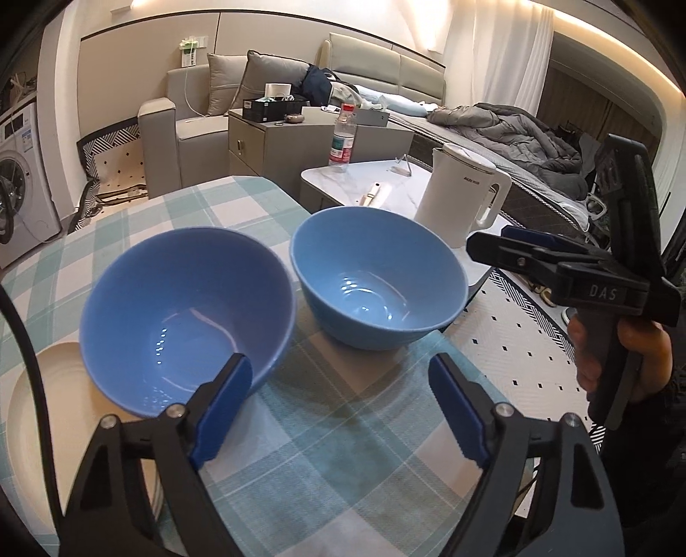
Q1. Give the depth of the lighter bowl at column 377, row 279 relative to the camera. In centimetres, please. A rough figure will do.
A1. 31

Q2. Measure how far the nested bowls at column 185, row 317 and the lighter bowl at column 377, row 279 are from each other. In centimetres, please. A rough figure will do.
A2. 22

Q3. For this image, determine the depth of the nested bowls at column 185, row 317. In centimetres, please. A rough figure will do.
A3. 22

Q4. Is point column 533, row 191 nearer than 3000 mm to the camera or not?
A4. yep

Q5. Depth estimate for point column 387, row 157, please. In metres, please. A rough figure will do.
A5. 1.06

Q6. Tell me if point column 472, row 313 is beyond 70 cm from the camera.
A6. yep

